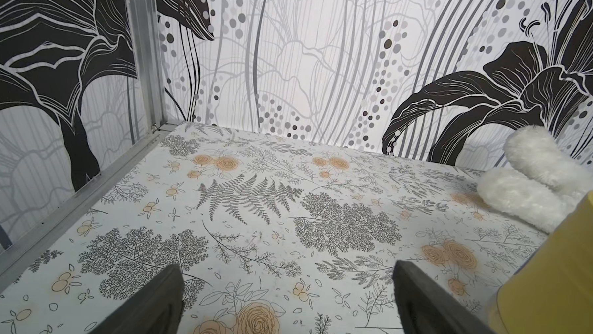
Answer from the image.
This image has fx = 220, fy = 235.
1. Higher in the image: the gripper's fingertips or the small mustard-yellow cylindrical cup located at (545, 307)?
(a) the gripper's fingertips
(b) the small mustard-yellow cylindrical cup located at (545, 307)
a
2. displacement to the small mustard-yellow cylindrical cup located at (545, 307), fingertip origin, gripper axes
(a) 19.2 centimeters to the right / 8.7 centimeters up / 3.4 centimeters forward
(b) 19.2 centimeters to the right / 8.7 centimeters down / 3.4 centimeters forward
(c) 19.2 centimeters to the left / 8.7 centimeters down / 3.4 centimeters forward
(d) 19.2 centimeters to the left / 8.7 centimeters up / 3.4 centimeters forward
b
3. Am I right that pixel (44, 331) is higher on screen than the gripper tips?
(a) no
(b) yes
a
